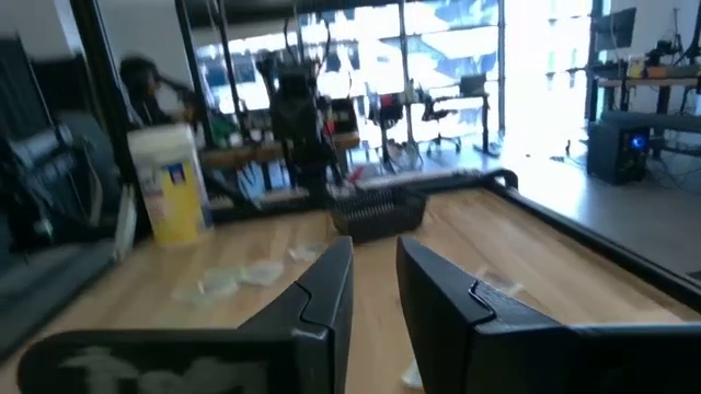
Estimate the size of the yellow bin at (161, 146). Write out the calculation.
Actual size ≈ 21.1 cm
Edges: (158, 127), (185, 244)
Size in pixels = √((185 - 158)² + (244 - 127)²) = 120 px
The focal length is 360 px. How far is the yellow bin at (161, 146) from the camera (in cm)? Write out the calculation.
Depth = focal length · actual size / size in pixels = 360 · 21.1 / 120 = 63.3 cm
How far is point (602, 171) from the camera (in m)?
3.16
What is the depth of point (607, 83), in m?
3.27
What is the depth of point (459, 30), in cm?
404.5
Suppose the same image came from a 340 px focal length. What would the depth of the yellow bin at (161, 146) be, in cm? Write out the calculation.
Depth = focal length · actual size / size in pixels = 340 · 21.1 / 120 = 59.8 cm
